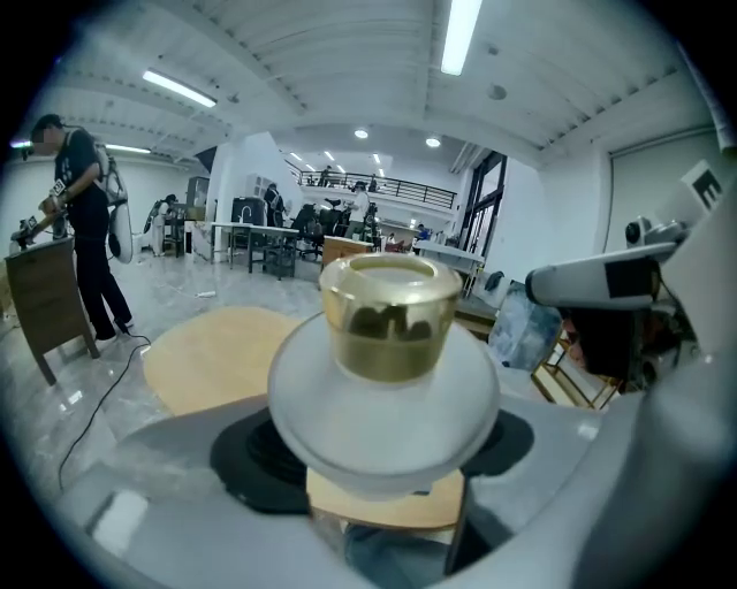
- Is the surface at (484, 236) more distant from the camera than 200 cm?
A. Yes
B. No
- A
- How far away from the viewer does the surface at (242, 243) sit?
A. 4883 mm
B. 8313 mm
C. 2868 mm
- C
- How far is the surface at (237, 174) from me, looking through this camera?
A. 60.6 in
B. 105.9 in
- B
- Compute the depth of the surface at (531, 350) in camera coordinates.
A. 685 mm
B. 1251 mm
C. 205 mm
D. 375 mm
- B
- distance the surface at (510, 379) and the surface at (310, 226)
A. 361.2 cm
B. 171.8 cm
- A
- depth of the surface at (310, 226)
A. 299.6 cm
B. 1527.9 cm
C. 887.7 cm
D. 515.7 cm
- A
